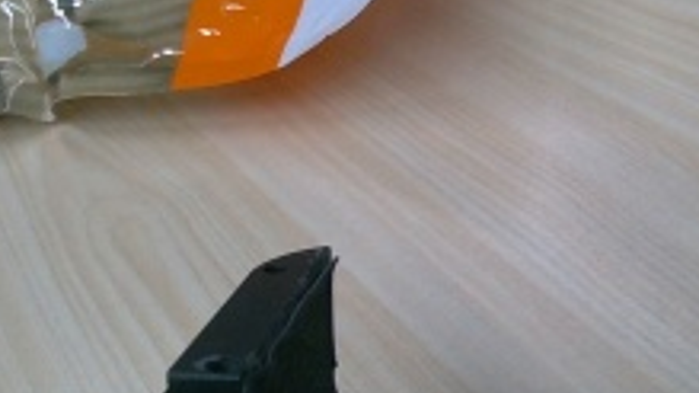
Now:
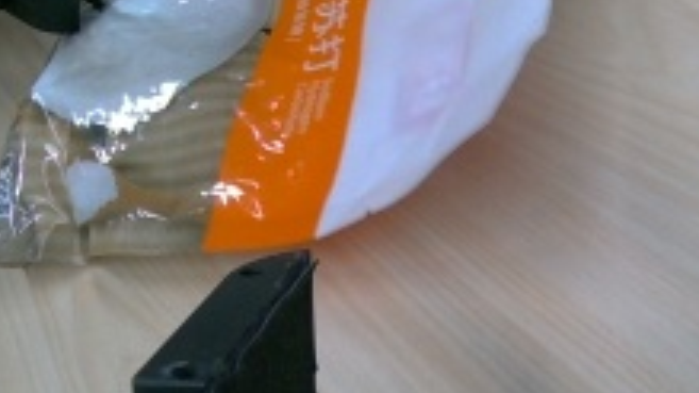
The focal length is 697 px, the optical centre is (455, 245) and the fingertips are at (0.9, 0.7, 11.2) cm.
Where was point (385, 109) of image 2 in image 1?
out of view
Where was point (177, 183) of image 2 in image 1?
[145, 34]
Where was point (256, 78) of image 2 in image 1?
out of view
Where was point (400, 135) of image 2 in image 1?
out of view
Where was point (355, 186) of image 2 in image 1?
[315, 24]
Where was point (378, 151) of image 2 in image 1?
out of view
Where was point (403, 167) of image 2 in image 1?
[359, 1]
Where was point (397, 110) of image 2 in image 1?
out of view
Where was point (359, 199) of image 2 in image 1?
[318, 32]
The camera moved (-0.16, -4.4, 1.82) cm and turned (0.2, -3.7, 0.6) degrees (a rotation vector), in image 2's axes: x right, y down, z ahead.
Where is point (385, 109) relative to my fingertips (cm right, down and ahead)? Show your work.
In image 1: out of view, so can't triangulate
Depth ~ 18.2 cm
Right of the camera = (x - centre x) * depth / focal length = (385 - 455) * 18.2 / 697 = -1.8 cm
Down from the camera = (y - centre y) * depth / focal length = (109 - 245) * 18.2 / 697 = -3.6 cm
From the fingertips = (right, down, depth) - fingertips = (-1.8, -3.6, 18.2) - (0.9, 0.7, 11.2) = (-2.7, -4.3, 7.0) cm
Would the fingertips close on that exact spot? no
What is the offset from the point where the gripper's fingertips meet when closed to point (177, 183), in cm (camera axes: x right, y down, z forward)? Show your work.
In image 1: (145, 34)
Lens distortion: small
With the camera's turn undone = (145, 34) rotated by (-0.2, 3.7, -0.6) degrees = (196, 45)
Parallax in y = 45 - 183 = -138 px
Pixels from centre = 45 - 245 = -200 px
Depth = (focal length * move down - pixels from centre * move ahead) / parallax = (697 * (-4.4) - (-200) * 1.82) / (-138) = (-3066.8 - (-364)) / (-138) = -2702.8 / (-138) = 19.6 cm
Right of the camera = (x - centre x) * depth / focal length = (177 - 455) * 19.6 / 697 = -7.8 cm
Down from the camera = (y - centre y) * depth / focal length = (183 - 245) * 19.6 / 697 = -1.7 cm
From the fingertips = (right, down, depth) - fingertips = (-7.8, -1.7, 19.6) - (0.9, 0.7, 11.2) = (-8.7, -2.4, 8.4) cm
Would the fingertips close on that exact spot? no
